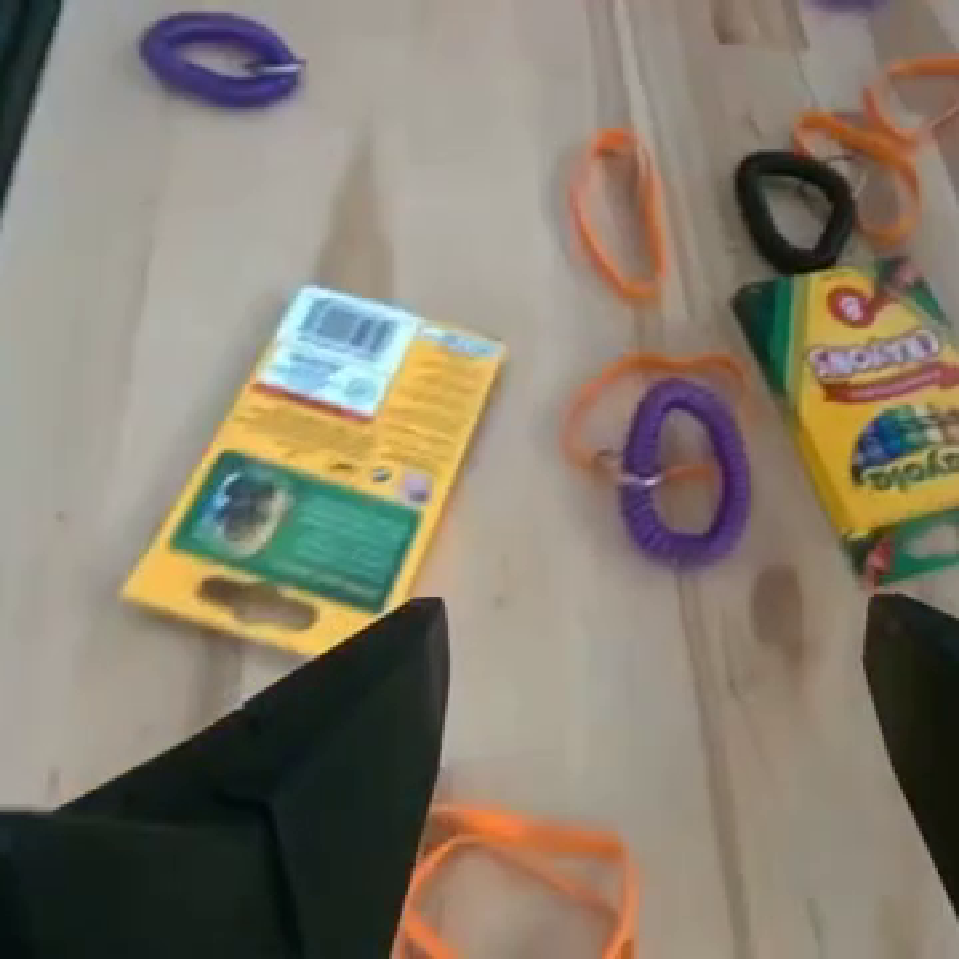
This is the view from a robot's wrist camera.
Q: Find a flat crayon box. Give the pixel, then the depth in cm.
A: (x=323, y=467), 25 centimeters
